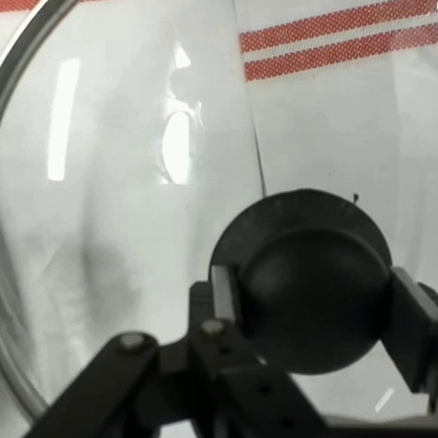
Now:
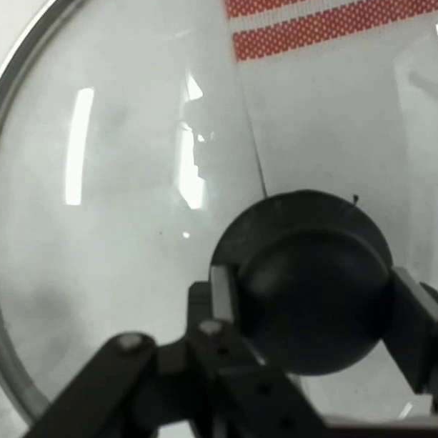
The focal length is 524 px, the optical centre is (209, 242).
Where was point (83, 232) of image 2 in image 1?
[132, 202]
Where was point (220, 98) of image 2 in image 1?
[233, 109]
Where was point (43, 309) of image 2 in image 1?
[100, 259]
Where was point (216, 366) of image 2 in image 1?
on the gripper
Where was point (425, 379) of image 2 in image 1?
on the gripper
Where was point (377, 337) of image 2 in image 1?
on the gripper
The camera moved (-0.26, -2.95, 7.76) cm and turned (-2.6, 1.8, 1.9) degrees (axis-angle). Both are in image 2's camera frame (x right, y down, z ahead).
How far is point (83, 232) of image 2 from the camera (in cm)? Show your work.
Match in image 1: (132, 202)
Lens distortion: small
Corrected for the turn = (132, 202) rotated by (2.6, -1.8, -1.9) degrees = (113, 181)
Shift in y = 181 - 232 = -51 px
Pixels from centre = 181 - 242 = -61 px
Depth = (focal length * move down - pixels from centre * move ahead) / shift = (524 * (-2.95) - (-61) * 7.76) / (-51) = (-1545.8 - (-473.36)) / (-51) = -1072.44 / (-51) = 21.0 cm
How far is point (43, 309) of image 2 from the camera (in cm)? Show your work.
Match in image 1: (100, 259)
Lens distortion: small
Corrected for the turn = (100, 259) rotated by (2.6, -1.8, -1.9) degrees = (83, 239)
Shift in y = 239 - 309 = -70 px
Pixels from centre = 239 - 242 = -3 px
Depth = (focal length * move down - pixels from centre * move ahead) / shift = (524 * (-2.95) - (-3) * 7.76) / (-70) = (-1545.8 - (-23.28)) / (-70) = -1522.52 / (-70) = 21.8 cm
